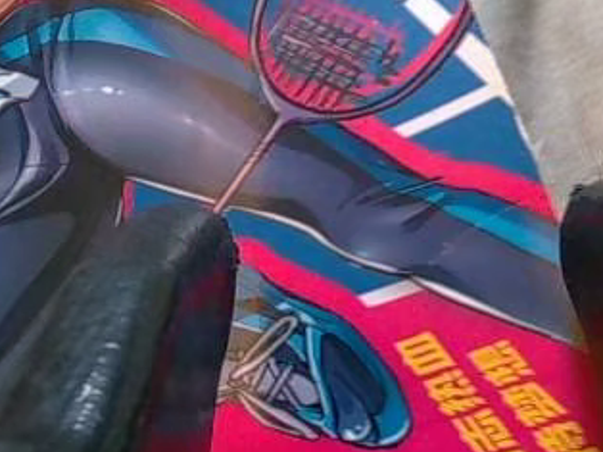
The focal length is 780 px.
(1) Compute the depth of the spot at (20, 210) in camera coordinates.
Solution: Around 14.7 cm.
(2) Does the spot at (302, 79) appear deeper in the image than the spot at (87, 341)? True or false?
Solution: True.
(3) What is the distance between the camera and the spot at (237, 193)?
Solution: Around 13.2 cm.
(4) Which is more close to camera, the spot at (431, 439) or the spot at (529, 52)?
Solution: The spot at (431, 439).
(5) Would you say the spot at (229, 172) sits under 6.5 cm away from the camera? True or false?
Solution: False.
